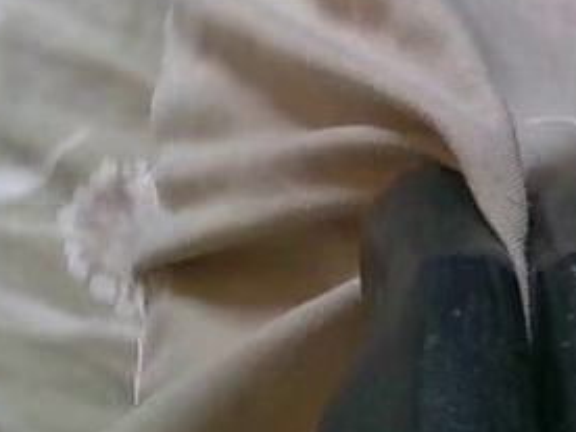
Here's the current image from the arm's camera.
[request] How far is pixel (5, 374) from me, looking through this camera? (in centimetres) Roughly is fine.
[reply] 31 centimetres
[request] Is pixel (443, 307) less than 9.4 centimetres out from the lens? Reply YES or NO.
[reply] YES
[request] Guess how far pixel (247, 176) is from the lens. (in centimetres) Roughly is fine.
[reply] 13 centimetres
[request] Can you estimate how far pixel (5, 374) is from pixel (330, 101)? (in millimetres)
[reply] 229 millimetres
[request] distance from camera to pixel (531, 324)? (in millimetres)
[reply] 68 millimetres
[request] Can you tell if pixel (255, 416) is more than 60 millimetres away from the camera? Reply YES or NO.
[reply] YES
